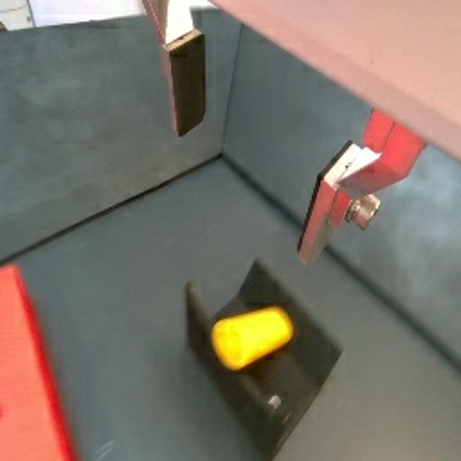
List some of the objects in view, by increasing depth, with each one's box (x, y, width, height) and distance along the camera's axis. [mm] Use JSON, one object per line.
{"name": "yellow cylinder", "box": [211, 306, 83, 65], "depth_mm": 223}
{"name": "black metal bracket", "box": [185, 261, 155, 198], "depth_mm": 273}

